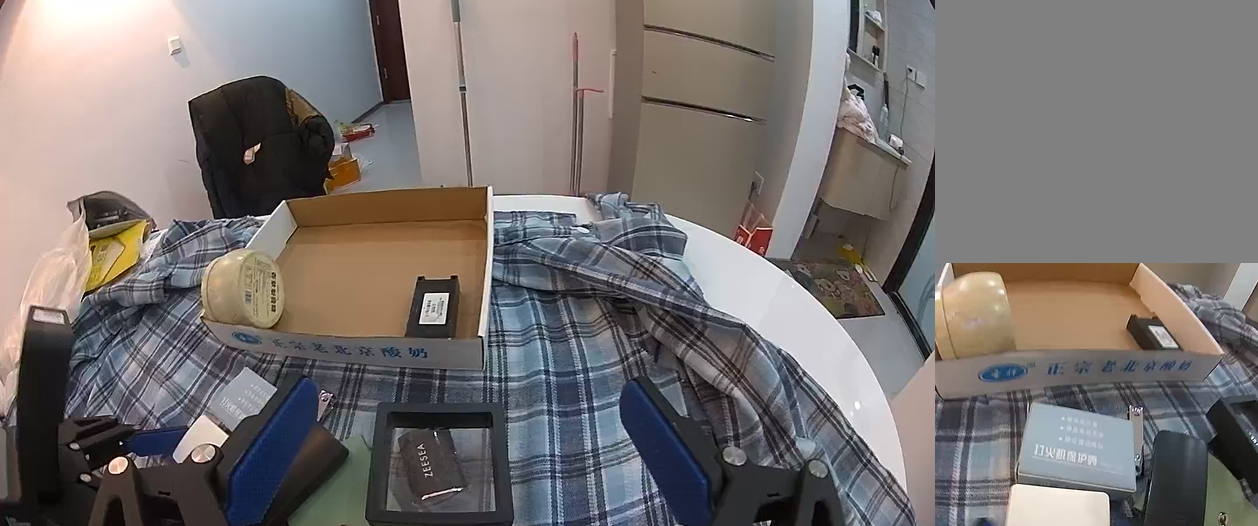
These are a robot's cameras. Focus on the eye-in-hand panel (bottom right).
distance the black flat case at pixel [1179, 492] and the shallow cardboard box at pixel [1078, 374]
~0.104 metres
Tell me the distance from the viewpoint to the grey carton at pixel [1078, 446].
~0.133 metres
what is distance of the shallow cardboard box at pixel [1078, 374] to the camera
~0.182 metres
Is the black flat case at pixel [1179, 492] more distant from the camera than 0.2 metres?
no
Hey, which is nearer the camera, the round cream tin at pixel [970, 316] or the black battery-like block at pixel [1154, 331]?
the round cream tin
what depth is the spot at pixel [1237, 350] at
~0.321 metres
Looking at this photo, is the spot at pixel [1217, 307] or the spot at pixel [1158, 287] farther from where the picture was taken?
the spot at pixel [1217, 307]
